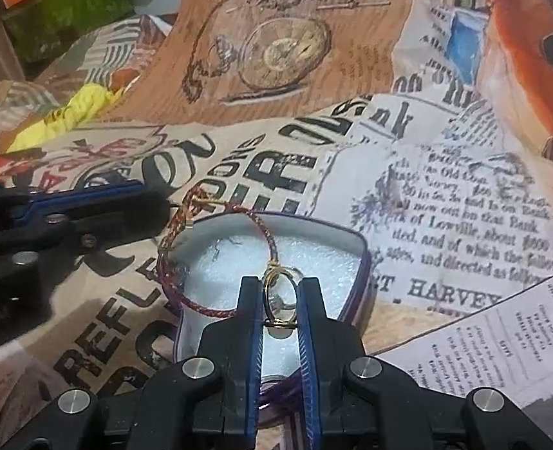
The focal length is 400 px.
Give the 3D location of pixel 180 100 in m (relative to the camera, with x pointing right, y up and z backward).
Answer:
(-0.130, 0.166, -0.509)

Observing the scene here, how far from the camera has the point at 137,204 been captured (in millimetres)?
138

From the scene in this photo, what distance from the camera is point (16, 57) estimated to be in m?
1.45

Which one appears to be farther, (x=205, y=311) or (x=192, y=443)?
(x=205, y=311)

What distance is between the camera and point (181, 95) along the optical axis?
51.2 cm

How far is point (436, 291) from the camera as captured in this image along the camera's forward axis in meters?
0.18

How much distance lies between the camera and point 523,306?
16.7cm

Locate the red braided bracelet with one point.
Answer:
(183, 276)

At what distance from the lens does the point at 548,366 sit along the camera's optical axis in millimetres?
142

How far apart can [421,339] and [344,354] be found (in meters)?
0.10

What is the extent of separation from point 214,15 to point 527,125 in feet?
1.46

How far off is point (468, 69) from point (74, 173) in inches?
17.19

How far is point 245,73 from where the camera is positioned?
1.617 feet

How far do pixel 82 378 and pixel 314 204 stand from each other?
0.16m

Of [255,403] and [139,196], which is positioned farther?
[139,196]

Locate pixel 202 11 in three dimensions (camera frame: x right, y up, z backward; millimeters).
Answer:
(-113, 323, -538)

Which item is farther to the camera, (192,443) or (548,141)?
(548,141)

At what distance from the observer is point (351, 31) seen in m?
0.44
